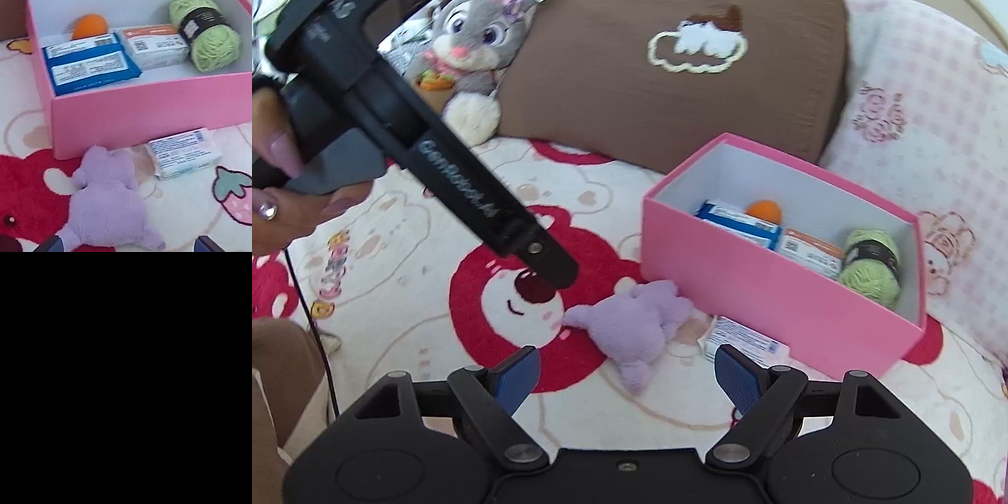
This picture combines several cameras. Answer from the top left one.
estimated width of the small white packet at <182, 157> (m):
0.045
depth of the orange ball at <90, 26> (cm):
39.2
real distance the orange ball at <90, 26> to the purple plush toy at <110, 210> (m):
0.252
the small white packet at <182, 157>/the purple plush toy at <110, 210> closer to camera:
purple plush toy
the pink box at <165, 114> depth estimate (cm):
31.7
